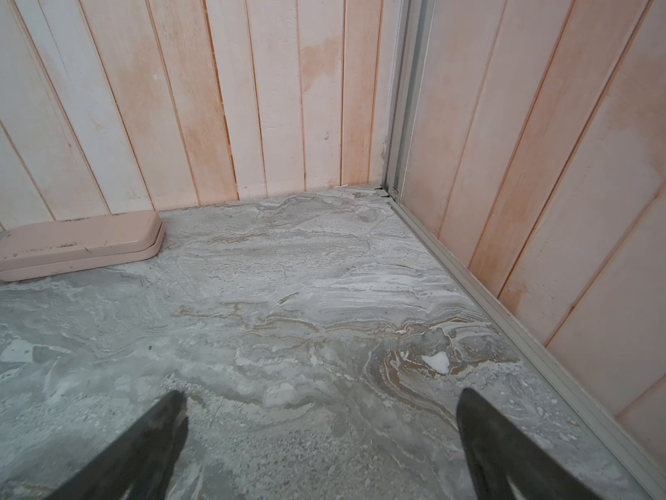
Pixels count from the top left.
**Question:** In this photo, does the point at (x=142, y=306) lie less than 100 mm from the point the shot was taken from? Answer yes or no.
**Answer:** No.

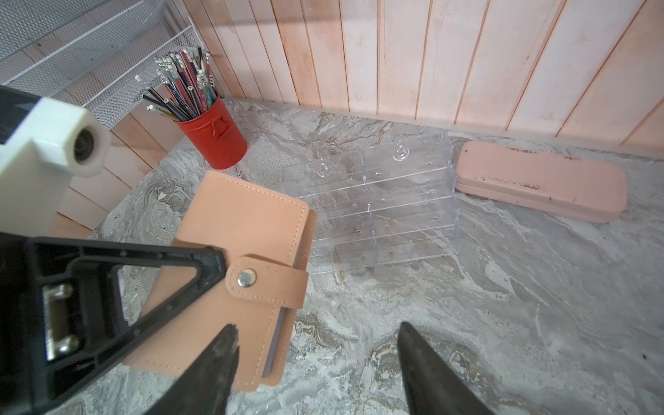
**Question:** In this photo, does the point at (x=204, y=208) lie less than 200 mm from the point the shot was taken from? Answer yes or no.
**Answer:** Yes.

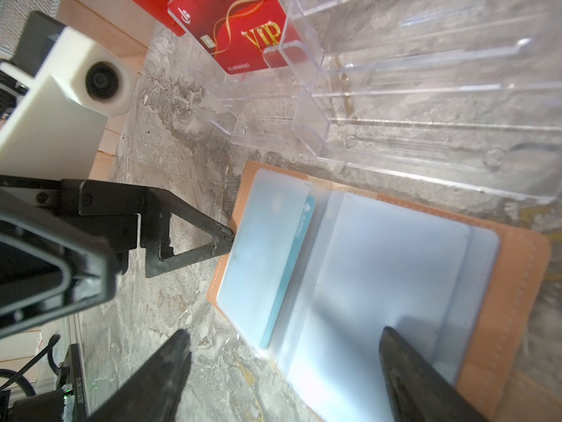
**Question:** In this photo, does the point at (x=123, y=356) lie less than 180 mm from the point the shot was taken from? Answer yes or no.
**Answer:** No.

